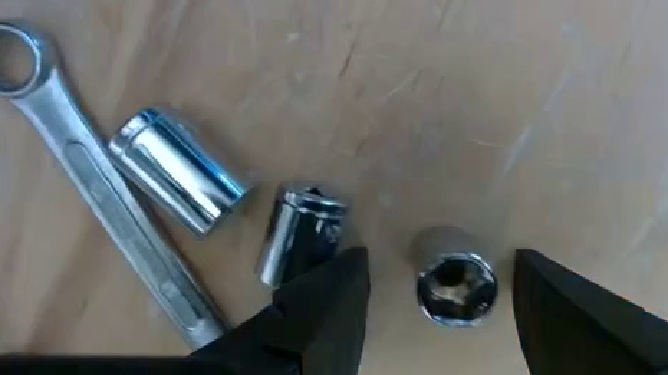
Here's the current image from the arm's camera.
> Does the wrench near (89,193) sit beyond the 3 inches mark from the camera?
Yes
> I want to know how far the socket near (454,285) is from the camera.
9.8 centimeters
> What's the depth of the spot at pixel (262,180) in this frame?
10.5 centimeters
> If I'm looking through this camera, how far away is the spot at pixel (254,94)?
10.2 centimeters
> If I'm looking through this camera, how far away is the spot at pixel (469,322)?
9.8 centimeters
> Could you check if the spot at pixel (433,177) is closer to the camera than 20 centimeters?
Yes
